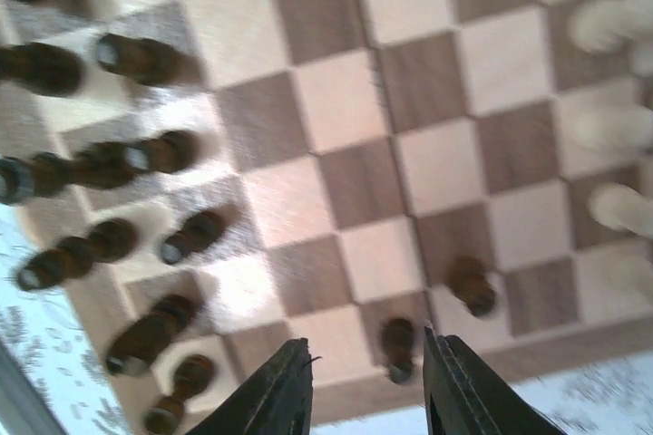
In real life, the dark brown pawn at (143, 59) is about 1.0 in long.
As the crow flies, the dark brown pawn at (143, 59) to the chessboard at (378, 112) is 3.0 in.
